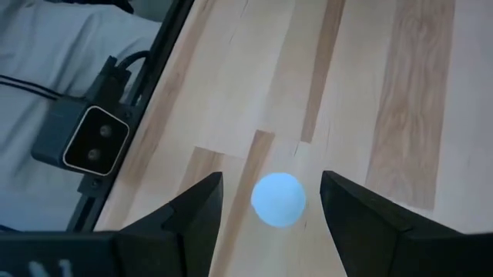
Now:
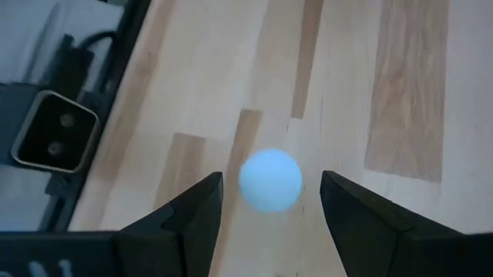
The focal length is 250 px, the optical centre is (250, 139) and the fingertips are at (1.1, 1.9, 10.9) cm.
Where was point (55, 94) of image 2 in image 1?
[99, 108]
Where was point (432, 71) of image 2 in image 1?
[432, 108]
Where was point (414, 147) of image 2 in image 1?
[411, 176]
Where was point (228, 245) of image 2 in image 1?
[235, 253]
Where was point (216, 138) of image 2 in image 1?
[232, 154]
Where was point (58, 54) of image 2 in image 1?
[102, 73]
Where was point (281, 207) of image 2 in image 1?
[285, 222]
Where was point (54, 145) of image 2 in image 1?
[92, 152]
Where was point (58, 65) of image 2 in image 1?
[101, 82]
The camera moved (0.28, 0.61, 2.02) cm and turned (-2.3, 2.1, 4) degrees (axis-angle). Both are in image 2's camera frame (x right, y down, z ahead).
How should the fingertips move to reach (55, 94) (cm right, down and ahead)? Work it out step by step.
Same point in image 1: (99, 108)
Lens distortion: small
Without the rotation = (99, 108) rotated by (2.3, -2.1, -4) degrees = (83, 108)
Parallax in x = 83 - 55 = 28 px
Pixels from centre = 83 - 250 = -167 px
Depth = (focal length * move right - pixels from centre * move ahead) / parallax = (250 * 0.28 - (-167) * 2.02) / 28 = (70 - (-337.34)) / 28 = 407.34 / 28 = 14.5 cm
Right of the camera = (x - centre x) * depth / focal length = (55 - 250) * 14.5 / 250 = -11.3 cm
Down from the camera = (y - centre y) * depth / focal length = (94 - 139) * 14.5 / 250 = -2.6 cm
Offset = (right, down, depth) - fingertips = (-11.3, -2.6, 14.5) - (1.1, 1.9, 10.9) = (-12.4, -4.5, 3.6) cm
Is that point where the fingertips would close? no
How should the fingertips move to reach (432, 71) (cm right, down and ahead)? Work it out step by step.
Same point in image 1: (432, 108)
Lens distortion: small
Without the rotation = (432, 108) rotated by (2.3, -2.1, -4) degrees = (417, 87)
Parallax in y = 87 - 71 = 16 px
Pixels from centre = 87 - 139 = -52 px
Depth = (focal length * move down - pixels from centre * move ahead) / parallax = (250 * 0.61 - (-52) * 2.02) / 16 = (152.5 - (-105.04)) / 16 = 257.54 / 16 = 16.1 cm
Right of the camera ~ 11.9 cm
Down from the camera ~ -4.4 cm
Offset = (right, down, depth) - fingertips = (11.9, -4.4, 16.1) - (1.1, 1.9, 10.9) = (10.8, -6.3, 5.2) cm
Is that point where the fingertips would close? no
